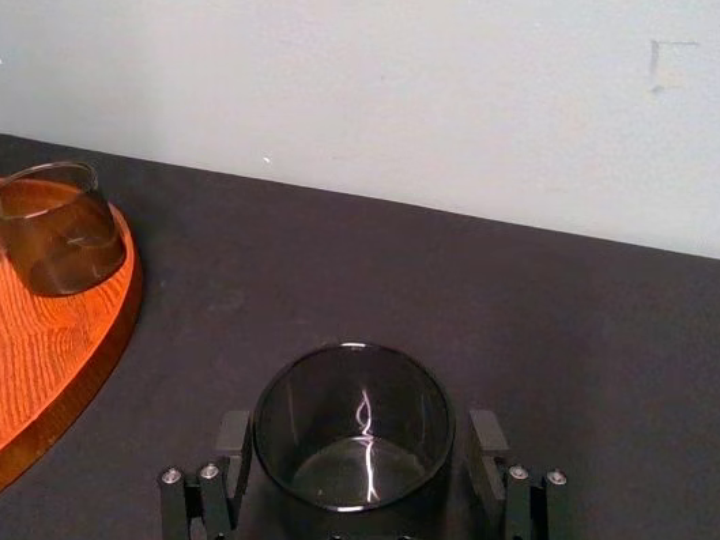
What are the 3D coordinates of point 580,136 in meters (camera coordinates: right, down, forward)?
(0.130, -0.079, 0.320)

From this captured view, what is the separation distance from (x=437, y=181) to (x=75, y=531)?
28.8cm

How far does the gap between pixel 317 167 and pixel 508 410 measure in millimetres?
241

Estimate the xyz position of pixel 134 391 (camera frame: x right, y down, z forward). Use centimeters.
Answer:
(-11.2, 6.0, 26.1)

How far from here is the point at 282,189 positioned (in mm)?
414

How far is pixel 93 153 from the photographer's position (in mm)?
499

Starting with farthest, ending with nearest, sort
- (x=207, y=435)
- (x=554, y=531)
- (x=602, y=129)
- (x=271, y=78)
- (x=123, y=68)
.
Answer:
(x=123, y=68) > (x=271, y=78) > (x=602, y=129) > (x=207, y=435) > (x=554, y=531)

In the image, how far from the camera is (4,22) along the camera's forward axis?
45.8cm

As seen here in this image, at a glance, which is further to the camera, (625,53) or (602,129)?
(602,129)

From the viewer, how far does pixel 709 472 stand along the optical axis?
212mm

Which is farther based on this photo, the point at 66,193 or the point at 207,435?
the point at 66,193

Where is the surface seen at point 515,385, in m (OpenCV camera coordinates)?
(0.072, 0.054, 0.251)

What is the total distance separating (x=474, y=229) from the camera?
35.5 centimetres

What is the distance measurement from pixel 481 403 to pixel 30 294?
27.3 centimetres

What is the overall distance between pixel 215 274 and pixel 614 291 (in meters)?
0.233

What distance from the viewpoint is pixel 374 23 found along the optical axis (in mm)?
328

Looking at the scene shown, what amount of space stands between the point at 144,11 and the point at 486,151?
272 mm

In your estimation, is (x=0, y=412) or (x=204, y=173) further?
(x=204, y=173)

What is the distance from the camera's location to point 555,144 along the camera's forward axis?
1.075 ft

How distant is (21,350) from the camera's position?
0.928 ft

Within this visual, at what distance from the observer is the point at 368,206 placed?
387mm

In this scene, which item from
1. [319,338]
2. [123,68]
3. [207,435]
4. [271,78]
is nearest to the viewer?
[207,435]

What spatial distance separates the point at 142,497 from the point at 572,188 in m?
0.292
